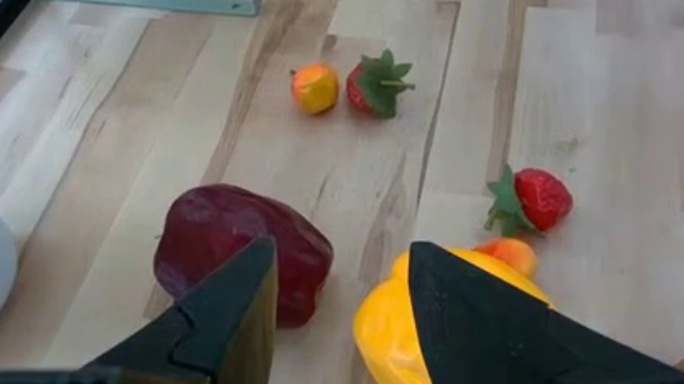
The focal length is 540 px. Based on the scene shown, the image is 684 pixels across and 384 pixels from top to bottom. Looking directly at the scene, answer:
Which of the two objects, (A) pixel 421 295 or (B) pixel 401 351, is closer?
(A) pixel 421 295

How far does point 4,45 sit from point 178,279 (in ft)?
1.016

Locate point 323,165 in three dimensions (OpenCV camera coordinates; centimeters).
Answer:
(-1.2, -1.6, 32.1)

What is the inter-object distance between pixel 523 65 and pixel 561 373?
31.4cm

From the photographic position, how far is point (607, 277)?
0.898 ft

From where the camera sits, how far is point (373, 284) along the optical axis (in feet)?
0.924

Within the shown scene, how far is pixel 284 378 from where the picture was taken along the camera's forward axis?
26.2cm

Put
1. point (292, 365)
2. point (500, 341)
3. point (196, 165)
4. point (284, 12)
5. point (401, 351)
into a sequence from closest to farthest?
point (500, 341) → point (401, 351) → point (292, 365) → point (196, 165) → point (284, 12)

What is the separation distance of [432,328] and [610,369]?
3.6cm

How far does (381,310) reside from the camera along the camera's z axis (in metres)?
0.217

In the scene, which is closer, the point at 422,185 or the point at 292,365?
the point at 292,365

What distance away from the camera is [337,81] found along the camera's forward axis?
0.331 m

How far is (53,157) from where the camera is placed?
1.126ft

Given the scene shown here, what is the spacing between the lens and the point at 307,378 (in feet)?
0.856

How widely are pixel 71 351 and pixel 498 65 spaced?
0.995ft

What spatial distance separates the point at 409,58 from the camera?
1.171ft

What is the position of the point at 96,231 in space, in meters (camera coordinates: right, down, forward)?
(-0.149, 0.024, 0.311)
